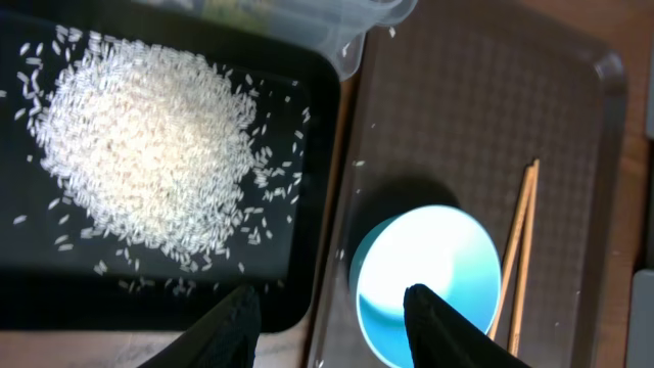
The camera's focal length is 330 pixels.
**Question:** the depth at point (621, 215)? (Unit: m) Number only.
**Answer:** 0.369

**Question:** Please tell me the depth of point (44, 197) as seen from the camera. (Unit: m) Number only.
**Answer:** 0.206

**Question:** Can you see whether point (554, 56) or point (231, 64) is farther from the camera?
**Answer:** point (554, 56)

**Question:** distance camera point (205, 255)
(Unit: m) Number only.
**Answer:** 0.235

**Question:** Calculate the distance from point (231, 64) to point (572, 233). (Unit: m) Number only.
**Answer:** 0.369

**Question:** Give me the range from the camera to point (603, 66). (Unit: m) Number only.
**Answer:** 0.353

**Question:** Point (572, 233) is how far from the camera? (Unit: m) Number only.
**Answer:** 0.344

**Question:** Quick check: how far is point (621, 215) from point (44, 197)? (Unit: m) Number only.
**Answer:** 0.534

